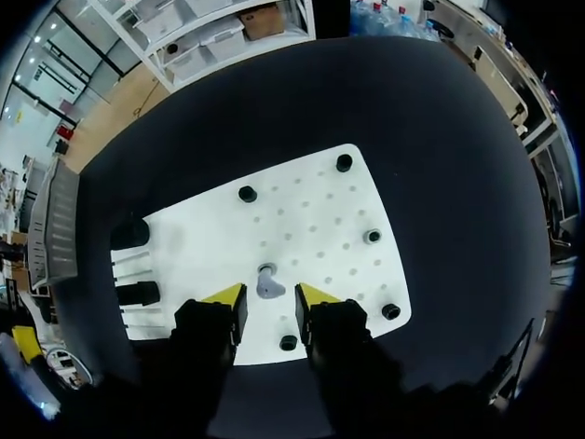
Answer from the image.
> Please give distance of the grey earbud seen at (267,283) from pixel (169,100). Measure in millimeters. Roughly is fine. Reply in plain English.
Just about 287 millimetres.
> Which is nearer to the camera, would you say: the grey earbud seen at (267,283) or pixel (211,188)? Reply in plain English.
Looks like the grey earbud seen at (267,283).
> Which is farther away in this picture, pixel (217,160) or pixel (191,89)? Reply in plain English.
Pixel (191,89) is further.
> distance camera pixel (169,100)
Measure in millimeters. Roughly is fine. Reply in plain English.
Close to 208 millimetres.
